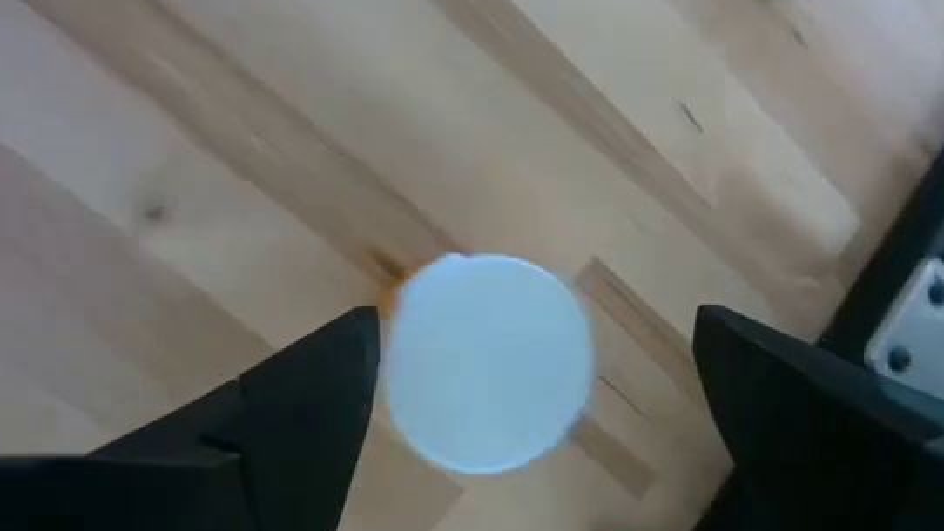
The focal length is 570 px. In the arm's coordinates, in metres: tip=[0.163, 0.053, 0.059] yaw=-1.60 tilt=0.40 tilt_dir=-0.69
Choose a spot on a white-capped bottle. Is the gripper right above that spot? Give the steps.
White-capped bottle: at (490, 362)
Where the gripper would land: (516, 319)
Gap right in the image ≈ -0.006 m
Gap up in the image ≈ -0.010 m
Image right, in the arm's axes = (cos(yaw), sin(yaw)) = (cos(-1.60), sin(-1.60)) = (-0.029, -1.000)
Image up, in the arm's axes = (-sin(yaw), cos(yaw)) = (1.000, -0.029)
Move = gap right * image right + gap up * image up = -0.006 * (-0.029, -1.000) + (-0.010) * (1.000, -0.029) = (-0.010, 0.006) m
Goal = tip + move = (0.163, 0.053) + (-0.010, 0.006) = (0.153, 0.059) m
Distance to move = sqrt((-0.010)^2 + 0.006^2) = 0.012 m
Lined up (within 0.02 m)? 0.012 < 0.02, so yes
